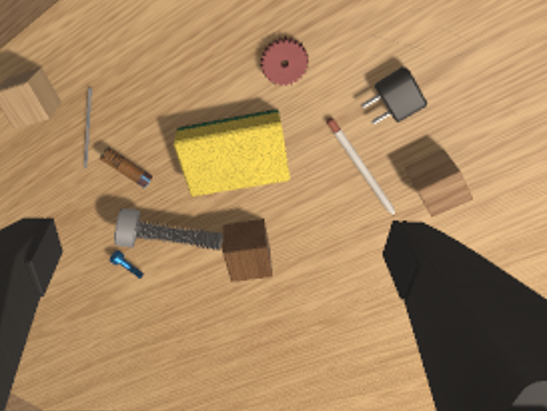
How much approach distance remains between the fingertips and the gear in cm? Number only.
23.1
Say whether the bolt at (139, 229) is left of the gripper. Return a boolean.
True
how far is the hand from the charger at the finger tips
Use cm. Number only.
26.3
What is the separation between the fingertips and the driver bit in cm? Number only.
28.4
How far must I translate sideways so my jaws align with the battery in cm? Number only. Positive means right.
-9.2
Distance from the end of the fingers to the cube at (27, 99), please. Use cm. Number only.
26.5
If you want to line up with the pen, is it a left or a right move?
right
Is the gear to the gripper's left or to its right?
right
